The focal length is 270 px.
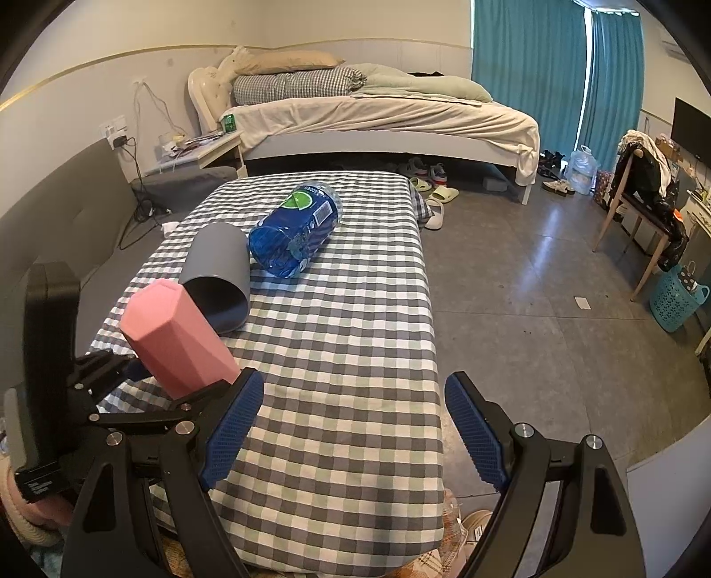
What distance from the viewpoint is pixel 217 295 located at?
0.848ft

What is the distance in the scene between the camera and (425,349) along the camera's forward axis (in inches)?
8.54

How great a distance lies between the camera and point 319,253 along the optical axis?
0.31 m

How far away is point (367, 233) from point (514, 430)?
30.0 cm

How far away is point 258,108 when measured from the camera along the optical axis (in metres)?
1.28

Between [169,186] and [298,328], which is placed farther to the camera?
[169,186]

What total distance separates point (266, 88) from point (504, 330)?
187.7 cm

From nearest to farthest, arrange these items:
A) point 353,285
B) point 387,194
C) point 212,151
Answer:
point 353,285 < point 387,194 < point 212,151

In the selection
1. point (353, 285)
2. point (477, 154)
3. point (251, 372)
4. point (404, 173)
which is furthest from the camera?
point (404, 173)

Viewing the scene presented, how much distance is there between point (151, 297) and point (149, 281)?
0.716 ft

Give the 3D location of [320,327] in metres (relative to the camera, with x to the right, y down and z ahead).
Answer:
(-0.030, 0.024, 0.237)

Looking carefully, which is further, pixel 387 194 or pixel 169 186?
pixel 169 186

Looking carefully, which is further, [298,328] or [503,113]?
[503,113]

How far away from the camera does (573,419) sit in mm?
576

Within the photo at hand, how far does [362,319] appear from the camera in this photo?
0.24 m

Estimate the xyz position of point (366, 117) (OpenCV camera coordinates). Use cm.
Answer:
(6.6, -101.4, 128.7)

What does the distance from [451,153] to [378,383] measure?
1568mm

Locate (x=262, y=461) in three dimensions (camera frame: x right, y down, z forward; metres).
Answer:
(-0.063, 0.110, 0.155)

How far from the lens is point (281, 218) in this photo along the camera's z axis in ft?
0.81

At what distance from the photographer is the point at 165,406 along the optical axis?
17.9 centimetres

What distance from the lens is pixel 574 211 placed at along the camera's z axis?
1.51 m

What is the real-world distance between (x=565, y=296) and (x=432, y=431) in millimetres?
1156

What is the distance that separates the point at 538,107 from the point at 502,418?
363.3cm
